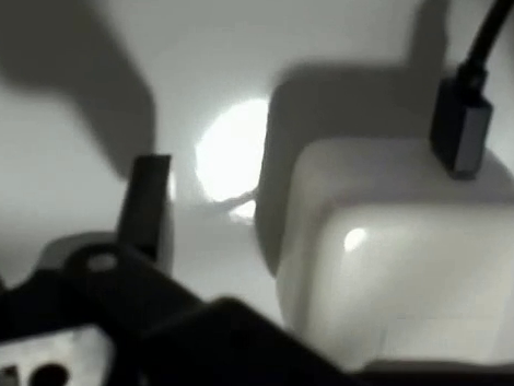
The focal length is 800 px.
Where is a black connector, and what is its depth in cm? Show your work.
Position in the image: (459, 128)
Endpoints: (452, 176), (468, 75)
Span in the image = √((468 - 452)² + (176 - 75)²) = 102 px
Physical span ≈ 2.0 cm
Distance from the camera = focal length · physical span / span in the image = 800 · 2.0 / 102 = 15.7 cm
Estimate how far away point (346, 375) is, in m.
0.087
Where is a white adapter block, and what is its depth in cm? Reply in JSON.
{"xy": [406, 240], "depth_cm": 14.6}
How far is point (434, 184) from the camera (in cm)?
15.4
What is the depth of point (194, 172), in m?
0.171
